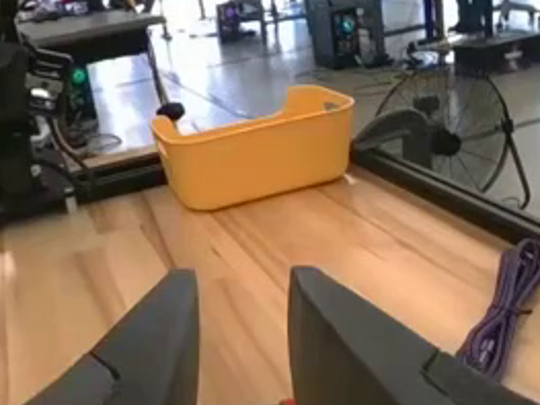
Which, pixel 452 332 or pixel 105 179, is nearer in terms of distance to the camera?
pixel 452 332

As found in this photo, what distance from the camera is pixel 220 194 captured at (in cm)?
65.7

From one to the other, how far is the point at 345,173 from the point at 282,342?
1.021 feet

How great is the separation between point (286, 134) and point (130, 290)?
22.9 centimetres

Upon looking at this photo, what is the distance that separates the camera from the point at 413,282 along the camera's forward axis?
49.4 centimetres

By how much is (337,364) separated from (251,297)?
1.366ft

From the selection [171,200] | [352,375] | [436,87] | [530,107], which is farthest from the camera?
[530,107]

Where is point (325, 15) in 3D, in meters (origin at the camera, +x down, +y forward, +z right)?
(-1.355, 4.860, 0.389)

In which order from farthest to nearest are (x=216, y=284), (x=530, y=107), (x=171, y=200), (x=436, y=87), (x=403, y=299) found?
1. (x=530, y=107)
2. (x=436, y=87)
3. (x=171, y=200)
4. (x=216, y=284)
5. (x=403, y=299)

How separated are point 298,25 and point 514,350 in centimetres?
490.6

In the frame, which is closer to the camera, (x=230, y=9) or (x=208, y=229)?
(x=208, y=229)

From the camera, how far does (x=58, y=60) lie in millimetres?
584

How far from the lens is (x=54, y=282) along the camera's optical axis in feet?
1.815

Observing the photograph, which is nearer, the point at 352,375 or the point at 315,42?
the point at 352,375

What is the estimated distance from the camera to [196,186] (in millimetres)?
650

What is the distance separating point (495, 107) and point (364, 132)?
1.890 m

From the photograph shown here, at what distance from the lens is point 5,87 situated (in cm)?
55.6

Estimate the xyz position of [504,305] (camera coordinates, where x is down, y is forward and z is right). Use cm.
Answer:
(6.4, 43.9, 14.4)

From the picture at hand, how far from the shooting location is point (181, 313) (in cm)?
8.4

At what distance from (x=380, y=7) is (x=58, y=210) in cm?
465.5

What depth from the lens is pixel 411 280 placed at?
49.7 cm

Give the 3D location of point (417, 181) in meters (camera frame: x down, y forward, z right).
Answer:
(-0.020, 0.646, 0.136)

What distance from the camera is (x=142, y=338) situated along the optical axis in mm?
76
